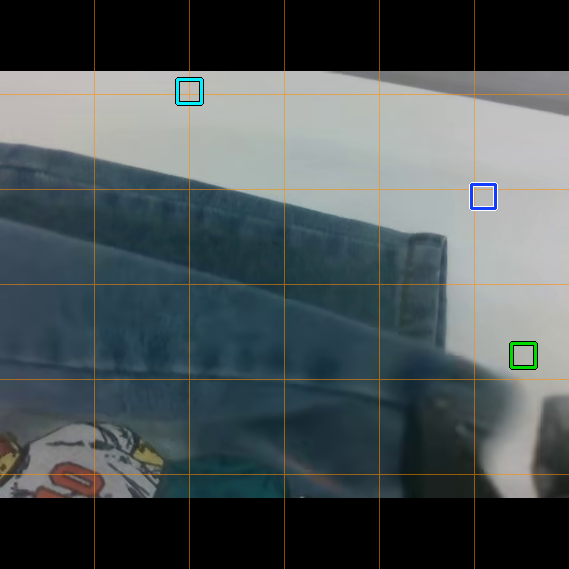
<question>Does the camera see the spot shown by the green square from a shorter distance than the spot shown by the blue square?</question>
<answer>Yes.</answer>
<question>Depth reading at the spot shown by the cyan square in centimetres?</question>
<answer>36.4 cm.</answer>
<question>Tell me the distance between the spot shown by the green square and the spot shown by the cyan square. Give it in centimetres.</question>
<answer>26.2 cm.</answer>
